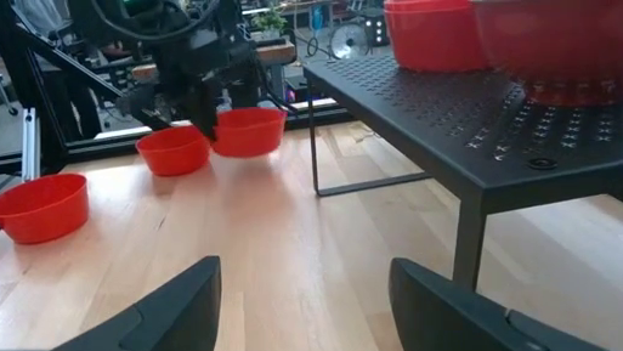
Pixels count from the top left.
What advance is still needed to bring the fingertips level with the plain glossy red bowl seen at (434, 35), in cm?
23.3 cm more.

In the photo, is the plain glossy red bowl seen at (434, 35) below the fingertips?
No.

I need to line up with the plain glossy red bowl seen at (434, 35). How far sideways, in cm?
For the plain glossy red bowl seen at (434, 35): 11.7 cm right.

